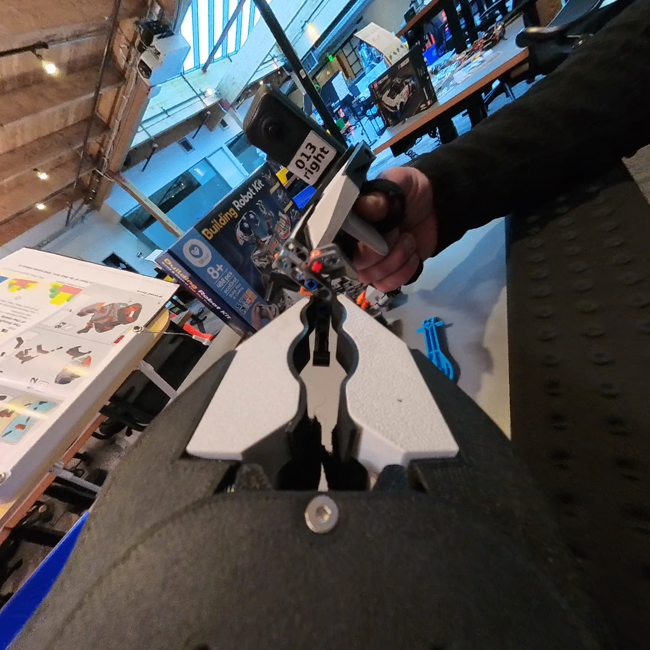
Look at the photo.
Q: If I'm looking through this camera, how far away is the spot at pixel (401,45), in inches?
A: 67.8
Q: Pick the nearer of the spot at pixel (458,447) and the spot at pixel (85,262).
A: spot at pixel (458,447)
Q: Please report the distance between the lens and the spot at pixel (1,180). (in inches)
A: 157.9
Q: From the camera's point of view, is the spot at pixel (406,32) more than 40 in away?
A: Yes.
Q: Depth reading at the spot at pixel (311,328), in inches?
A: 5.0
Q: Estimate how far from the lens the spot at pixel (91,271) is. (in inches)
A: 18.0
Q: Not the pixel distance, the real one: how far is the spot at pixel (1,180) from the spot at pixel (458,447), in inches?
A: 258.8
